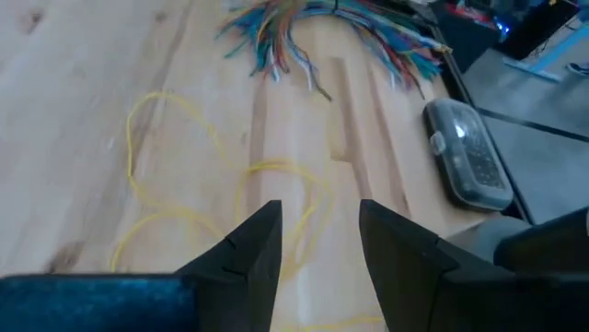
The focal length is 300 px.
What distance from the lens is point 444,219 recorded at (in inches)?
12.59

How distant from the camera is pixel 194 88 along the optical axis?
1.002 ft

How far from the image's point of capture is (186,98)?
11.66 inches

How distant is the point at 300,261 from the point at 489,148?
0.906 feet

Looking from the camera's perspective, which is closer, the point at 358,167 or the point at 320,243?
the point at 320,243

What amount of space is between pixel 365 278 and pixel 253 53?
27.9 centimetres

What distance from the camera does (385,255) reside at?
0.083 m

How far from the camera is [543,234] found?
8.81 inches

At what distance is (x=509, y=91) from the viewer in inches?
88.19

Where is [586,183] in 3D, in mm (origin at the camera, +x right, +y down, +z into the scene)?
(1880, 127, 1901)

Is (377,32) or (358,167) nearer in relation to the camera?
(358,167)

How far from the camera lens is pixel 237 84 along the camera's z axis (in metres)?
0.328

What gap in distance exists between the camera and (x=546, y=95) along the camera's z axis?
2425mm

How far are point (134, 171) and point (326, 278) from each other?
178 mm

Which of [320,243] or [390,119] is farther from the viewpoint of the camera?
[390,119]

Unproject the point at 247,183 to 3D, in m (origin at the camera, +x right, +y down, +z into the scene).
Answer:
(-0.041, 0.017, 0.267)

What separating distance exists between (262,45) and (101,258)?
283mm
